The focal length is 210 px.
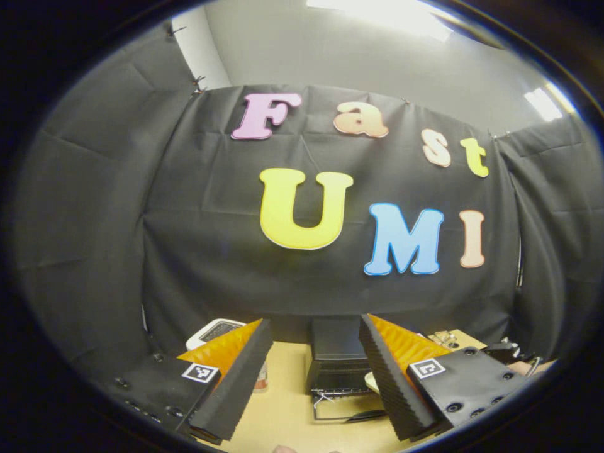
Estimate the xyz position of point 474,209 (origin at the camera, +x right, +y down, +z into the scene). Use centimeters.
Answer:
(89.2, -10.8, 75.5)

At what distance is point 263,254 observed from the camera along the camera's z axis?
71.9 cm

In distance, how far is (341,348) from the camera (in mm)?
405

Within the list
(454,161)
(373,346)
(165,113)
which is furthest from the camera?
(454,161)

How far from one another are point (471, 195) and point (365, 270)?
0.75 metres

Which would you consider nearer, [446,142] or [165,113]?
[165,113]

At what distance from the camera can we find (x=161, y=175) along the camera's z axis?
2.346 ft

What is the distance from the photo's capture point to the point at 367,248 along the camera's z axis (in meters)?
0.73

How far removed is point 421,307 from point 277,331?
61.8 cm

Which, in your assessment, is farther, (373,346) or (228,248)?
(228,248)

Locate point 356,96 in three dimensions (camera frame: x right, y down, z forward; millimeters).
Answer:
(285, -801, 846)

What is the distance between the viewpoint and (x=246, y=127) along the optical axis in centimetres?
81.3

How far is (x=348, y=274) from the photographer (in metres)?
0.72

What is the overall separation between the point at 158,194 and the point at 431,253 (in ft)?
3.96

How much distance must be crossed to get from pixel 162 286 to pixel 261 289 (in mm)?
442

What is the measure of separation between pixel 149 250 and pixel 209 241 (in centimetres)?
29.1

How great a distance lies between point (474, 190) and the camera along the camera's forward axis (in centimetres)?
76.8

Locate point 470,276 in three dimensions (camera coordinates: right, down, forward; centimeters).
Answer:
(82.9, 27.8, 70.6)

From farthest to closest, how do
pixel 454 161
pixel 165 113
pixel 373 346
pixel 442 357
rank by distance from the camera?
pixel 454 161, pixel 165 113, pixel 373 346, pixel 442 357

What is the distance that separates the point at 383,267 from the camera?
28.25 inches

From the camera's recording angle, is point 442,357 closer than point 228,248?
Yes

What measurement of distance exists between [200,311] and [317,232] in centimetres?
61.1

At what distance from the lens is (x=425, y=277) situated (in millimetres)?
710
